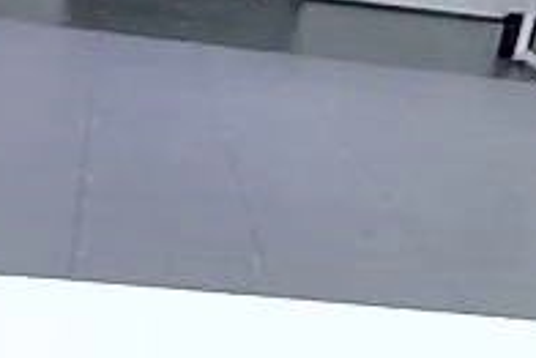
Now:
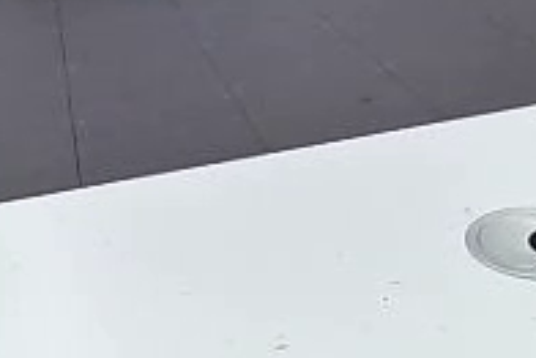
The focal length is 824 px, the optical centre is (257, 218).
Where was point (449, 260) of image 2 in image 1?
out of view
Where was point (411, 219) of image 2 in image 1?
out of view
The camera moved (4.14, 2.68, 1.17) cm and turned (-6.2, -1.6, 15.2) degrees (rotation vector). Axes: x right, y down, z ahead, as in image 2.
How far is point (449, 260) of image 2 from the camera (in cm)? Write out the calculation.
In image 1: out of view, so can't triangulate
Depth ≈ 40.3 cm
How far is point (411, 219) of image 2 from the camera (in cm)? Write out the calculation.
In image 1: out of view, so can't triangulate
Depth ≈ 44.1 cm
